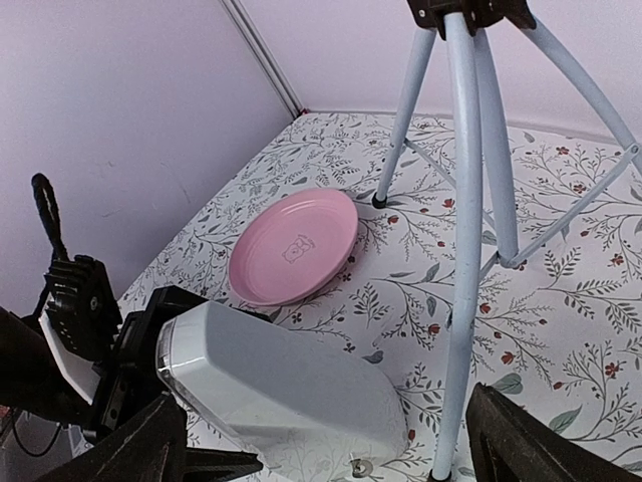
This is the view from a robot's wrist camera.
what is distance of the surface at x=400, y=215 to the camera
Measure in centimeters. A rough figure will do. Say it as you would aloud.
forty-three centimetres
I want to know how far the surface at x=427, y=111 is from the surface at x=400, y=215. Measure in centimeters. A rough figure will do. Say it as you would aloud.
twenty-seven centimetres
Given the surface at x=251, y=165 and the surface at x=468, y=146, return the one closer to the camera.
the surface at x=468, y=146
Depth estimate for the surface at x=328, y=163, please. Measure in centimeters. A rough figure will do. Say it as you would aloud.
fifty-nine centimetres
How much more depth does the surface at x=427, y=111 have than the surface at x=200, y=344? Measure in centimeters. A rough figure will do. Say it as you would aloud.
forty-three centimetres
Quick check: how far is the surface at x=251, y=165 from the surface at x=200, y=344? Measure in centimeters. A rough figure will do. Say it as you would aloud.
sixty-four centimetres
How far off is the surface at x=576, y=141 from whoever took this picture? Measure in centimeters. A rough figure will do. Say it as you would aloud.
thirty-six centimetres
